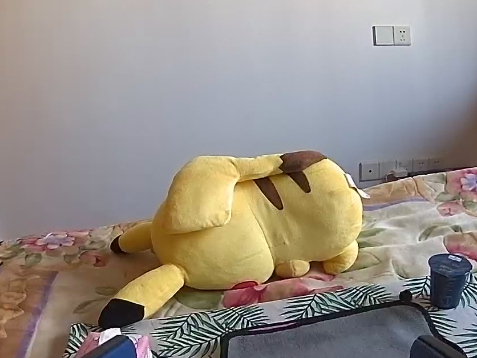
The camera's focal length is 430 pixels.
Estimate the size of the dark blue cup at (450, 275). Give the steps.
True size ≈ 8.3 cm
Opposite edges: (450, 253), (450, 309)
Size in the image = 309 − 253 = 56 px
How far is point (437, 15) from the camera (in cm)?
152.0
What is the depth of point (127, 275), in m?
0.784
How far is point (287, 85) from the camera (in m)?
1.585
